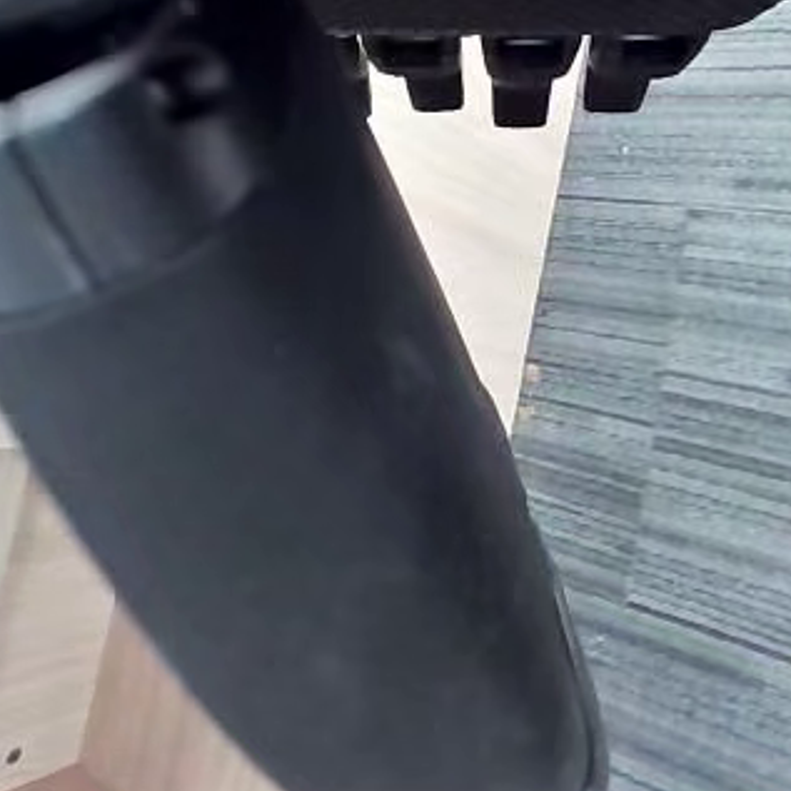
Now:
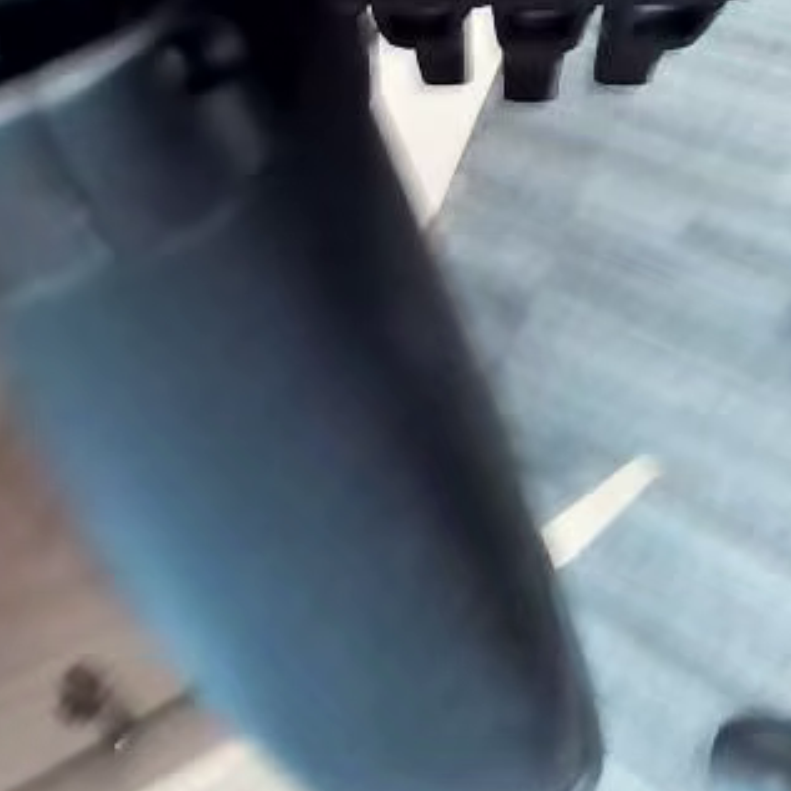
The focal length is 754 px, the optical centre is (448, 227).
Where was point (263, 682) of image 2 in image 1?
moved
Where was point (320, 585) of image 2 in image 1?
moved
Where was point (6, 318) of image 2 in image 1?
on the gripper
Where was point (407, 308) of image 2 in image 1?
on the gripper
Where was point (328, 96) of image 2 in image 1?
on the gripper
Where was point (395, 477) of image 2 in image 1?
on the gripper
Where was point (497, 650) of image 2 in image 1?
on the gripper
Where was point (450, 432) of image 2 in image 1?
on the gripper
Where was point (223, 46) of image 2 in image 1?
on the gripper
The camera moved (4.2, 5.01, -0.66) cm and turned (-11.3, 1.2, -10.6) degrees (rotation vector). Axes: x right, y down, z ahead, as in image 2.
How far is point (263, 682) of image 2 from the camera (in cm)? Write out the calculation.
Same point in image 1: it moved, so can't triangulate
Estimated depth ≈ 6.6 cm
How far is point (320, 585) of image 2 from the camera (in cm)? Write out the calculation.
Same point in image 1: it moved, so can't triangulate
Estimated depth ≈ 6.3 cm
